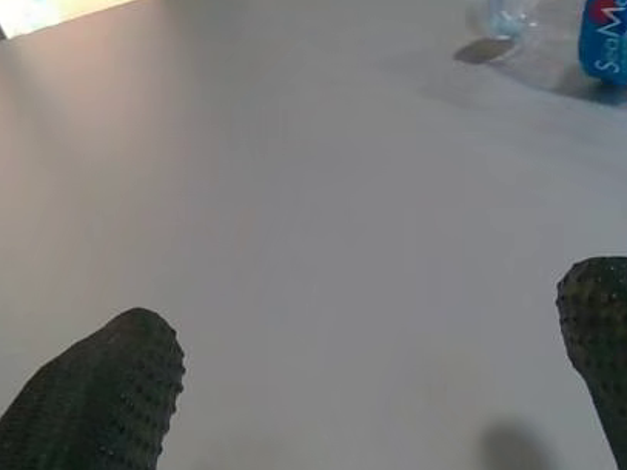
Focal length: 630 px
Could you check which is nearer to the camera, the point at <583, 213> or the point at <45, 265>? -> The point at <583, 213>
Guess how far the point at <90, 154> is from the lens. Roughly is fine. -> 34 cm
Give me the range from the camera to the point at <583, 25>. Roughly is fine. -> 24 cm
What's the distance from my viewpoint to the point at <612, 134>? Roughly is fine. -> 23 cm
Tell me how far into the scene the point at <402, 187> sits, measured from the camera. Roughly is fine. -> 24 cm
